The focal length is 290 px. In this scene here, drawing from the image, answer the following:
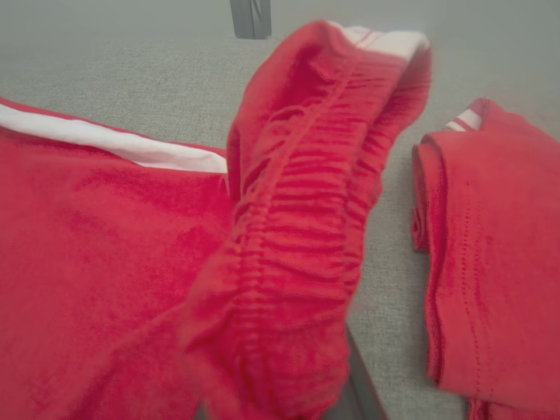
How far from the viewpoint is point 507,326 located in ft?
0.35

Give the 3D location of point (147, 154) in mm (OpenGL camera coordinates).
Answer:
(-76, 32, -163)

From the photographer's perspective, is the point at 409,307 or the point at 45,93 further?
the point at 45,93

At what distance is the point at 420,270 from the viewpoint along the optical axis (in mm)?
145

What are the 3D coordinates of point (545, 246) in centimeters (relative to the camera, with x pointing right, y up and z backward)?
(11.3, -1.6, -11.7)

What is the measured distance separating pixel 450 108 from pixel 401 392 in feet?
0.64

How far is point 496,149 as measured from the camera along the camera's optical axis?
14.5 cm

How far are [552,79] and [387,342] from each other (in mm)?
290

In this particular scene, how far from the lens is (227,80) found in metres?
0.24

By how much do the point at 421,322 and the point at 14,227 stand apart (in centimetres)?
20.2

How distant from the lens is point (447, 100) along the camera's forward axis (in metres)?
0.22

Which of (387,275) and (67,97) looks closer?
(387,275)

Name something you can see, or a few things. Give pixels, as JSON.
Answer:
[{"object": "gathered waistband", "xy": [292, 234]}]

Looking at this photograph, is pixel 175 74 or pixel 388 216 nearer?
pixel 388 216

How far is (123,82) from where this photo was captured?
0.824 feet

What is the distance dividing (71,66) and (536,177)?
382mm

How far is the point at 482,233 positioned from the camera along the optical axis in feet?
0.40

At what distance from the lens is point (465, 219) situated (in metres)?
0.12
